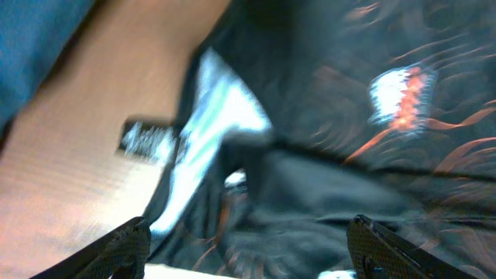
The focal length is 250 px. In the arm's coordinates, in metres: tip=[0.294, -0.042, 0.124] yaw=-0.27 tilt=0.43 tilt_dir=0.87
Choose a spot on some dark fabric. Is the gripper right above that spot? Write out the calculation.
Dark fabric: pixel (39, 22)
Spot straight below the gripper: (219, 167)
Offset right in the image ≈ -0.112 m
Offset up in the image ≈ 0.099 m
Image right, in the arm's axes = (cos(yaw), sin(yaw)) = (cos(-0.27), sin(-0.27)) = (0.964, -0.267)
Image up, in the arm's axes = (-sin(yaw), cos(yaw)) = (0.267, 0.964)
Move = offset right × image right + offset up × image up = -0.112 × (0.964, -0.267) + 0.099 × (0.267, 0.964) = (-0.082, 0.125) m
Target = tip + move = (0.294, -0.042) + (-0.082, 0.125) = (0.212, 0.083) m
Distance to move = √((-0.082)² + 0.125²) = 0.149 m
Lined up (within 0.02 m)? 0.149 ≥ 0.02, so no
